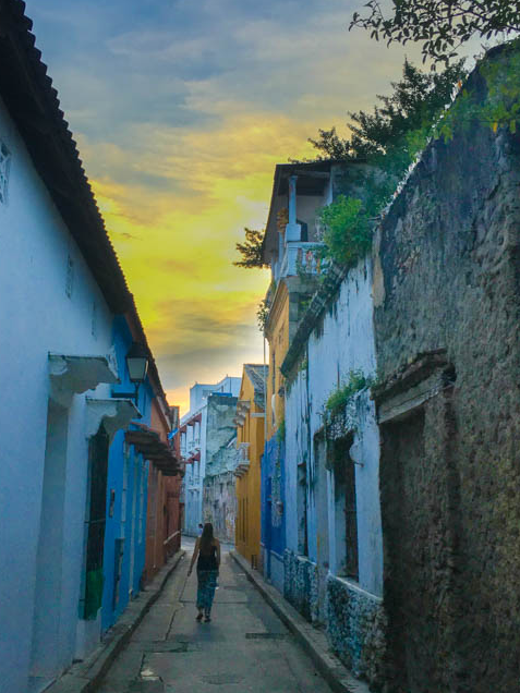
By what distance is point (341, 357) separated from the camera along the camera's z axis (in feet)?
31.0

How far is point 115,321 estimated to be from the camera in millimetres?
11390

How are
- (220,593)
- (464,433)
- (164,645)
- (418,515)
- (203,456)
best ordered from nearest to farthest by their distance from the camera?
(464,433) → (418,515) → (164,645) → (220,593) → (203,456)

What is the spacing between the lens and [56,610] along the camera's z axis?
7.36 metres

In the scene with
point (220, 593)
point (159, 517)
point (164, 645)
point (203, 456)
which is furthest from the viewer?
point (203, 456)

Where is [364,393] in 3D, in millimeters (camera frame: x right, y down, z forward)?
(1099, 500, 7781)

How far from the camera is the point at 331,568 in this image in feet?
30.9

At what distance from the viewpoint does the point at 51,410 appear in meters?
7.68

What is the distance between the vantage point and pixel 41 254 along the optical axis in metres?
6.62

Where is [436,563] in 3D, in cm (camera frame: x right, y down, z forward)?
(129, 159, 541)

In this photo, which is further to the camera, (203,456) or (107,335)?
(203,456)

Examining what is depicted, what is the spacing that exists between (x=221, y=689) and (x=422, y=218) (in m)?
5.19

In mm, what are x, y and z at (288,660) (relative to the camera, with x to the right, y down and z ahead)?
(352, 3932, 9150)

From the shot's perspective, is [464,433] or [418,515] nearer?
[464,433]

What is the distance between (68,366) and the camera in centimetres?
689

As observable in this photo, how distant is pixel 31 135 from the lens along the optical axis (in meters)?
5.81

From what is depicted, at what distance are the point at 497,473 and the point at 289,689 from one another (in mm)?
4476

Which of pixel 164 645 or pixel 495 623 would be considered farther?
pixel 164 645

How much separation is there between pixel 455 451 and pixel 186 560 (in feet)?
84.5

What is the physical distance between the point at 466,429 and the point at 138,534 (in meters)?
12.3

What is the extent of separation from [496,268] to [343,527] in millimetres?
5418

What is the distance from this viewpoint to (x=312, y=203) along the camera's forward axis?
19.6 metres

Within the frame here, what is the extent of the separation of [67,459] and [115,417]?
1635mm
